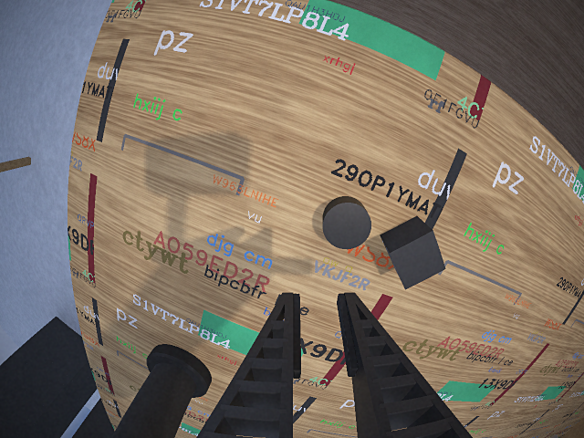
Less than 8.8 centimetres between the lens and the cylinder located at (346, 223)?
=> nope
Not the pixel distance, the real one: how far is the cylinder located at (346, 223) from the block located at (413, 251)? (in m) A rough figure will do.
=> around 0.05 metres
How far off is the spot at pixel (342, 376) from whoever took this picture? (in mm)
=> around 262 millimetres
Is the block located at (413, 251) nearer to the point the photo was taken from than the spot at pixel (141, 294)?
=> yep
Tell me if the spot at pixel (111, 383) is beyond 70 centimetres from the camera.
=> nope
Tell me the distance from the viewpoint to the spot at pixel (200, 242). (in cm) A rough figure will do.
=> around 23 centimetres
